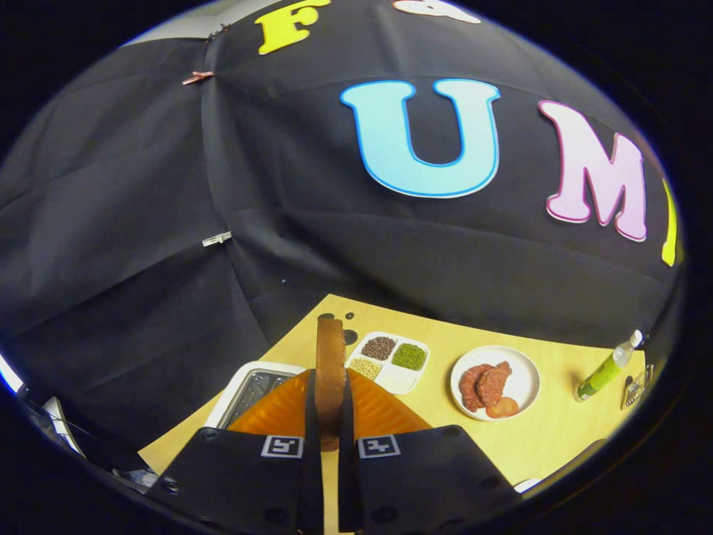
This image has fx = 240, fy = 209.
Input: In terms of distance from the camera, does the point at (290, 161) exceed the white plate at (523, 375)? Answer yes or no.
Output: yes
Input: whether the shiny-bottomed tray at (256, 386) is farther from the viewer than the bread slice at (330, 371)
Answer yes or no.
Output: yes
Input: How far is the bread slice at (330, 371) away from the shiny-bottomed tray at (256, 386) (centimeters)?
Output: Roughly 23.8 centimeters.
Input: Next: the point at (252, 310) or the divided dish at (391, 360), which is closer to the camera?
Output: The divided dish at (391, 360) is closer to the camera.
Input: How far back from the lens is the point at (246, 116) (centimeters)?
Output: Somewhere near 53.4 centimeters.
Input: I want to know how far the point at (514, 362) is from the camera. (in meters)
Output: Estimated at 0.401 meters.
